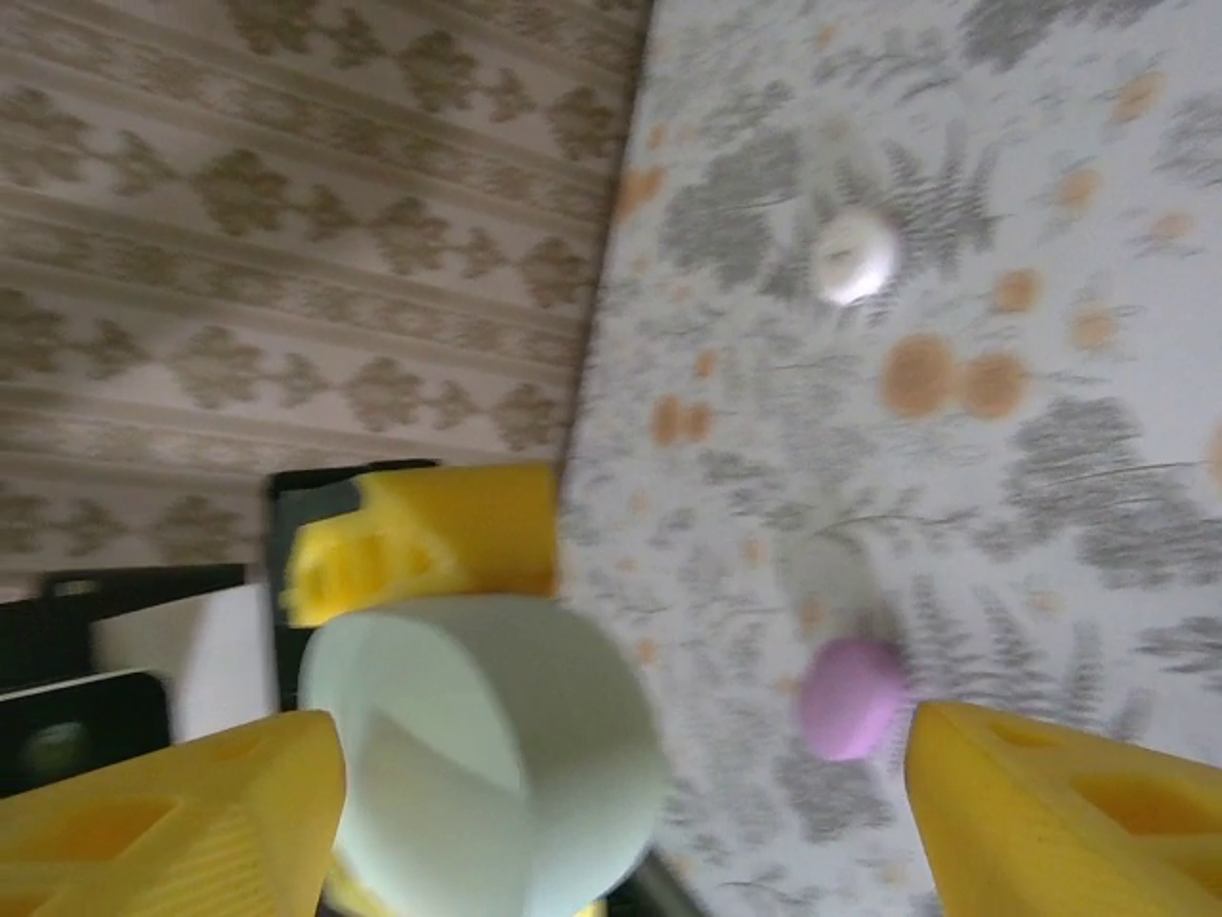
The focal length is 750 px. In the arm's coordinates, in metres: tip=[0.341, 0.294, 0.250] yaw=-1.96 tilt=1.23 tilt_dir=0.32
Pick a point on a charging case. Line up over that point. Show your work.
Charging case: at (478, 767)
Going straight down, the gripper lands at: (626, 742)
Gap right in the picture ≈ 0.003 m
Gap up in the picture ≈ -0.002 m
Picture right, in the arm's axes = (cos(yaw), sin(yaw)) = (cos(-1.96), sin(-1.96)) = (-0.379, -0.925)
Picture up, in the arm's axes = (-sin(yaw), cos(yaw)) = (0.925, -0.379)
Move = gap right × picture right + gap up × picture up = 0.003 × (-0.379, -0.925) + (-0.002) × (0.925, -0.379) = (-0.003, -0.002) m
Target = tip + move = (0.341, 0.294) + (-0.003, -0.002) = (0.338, 0.292) m
Distance to move = √((-0.003)² + (-0.002)²) = 0.004 m
Lined up to begin with (within 0.02 m)? 0.004 < 0.02, so yes
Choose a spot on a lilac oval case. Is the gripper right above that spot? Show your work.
Lilac oval case: at (850, 696)
Going straight down, the gripper lands at: (626, 742)
Gap right in the picture ≈ -0.167 m, ignoring height (the point only appears right of the landing spot because of the viewpoint)
Gap up in the picture ≈ 0.017 m
Picture right, in the arm's axes = (cos(yaw), sin(yaw)) = (cos(-1.96), sin(-1.96)) = (-0.379, -0.925)
Picture up, in the arm's axes = (-sin(yaw), cos(yaw)) = (0.925, -0.379)
Move = gap right × picture right + gap up × picture up = -0.167 × (-0.379, -0.925) + 0.017 × (0.925, -0.379) = (0.079, 0.148) m
Target = tip + move = (0.341, 0.294) + (0.079, 0.148) = (0.420, 0.442) m
Distance to move = √(0.079² + 0.148²) = 0.168 m
Lined up (within 0.02 m)? 0.168 ≥ 0.02, so no
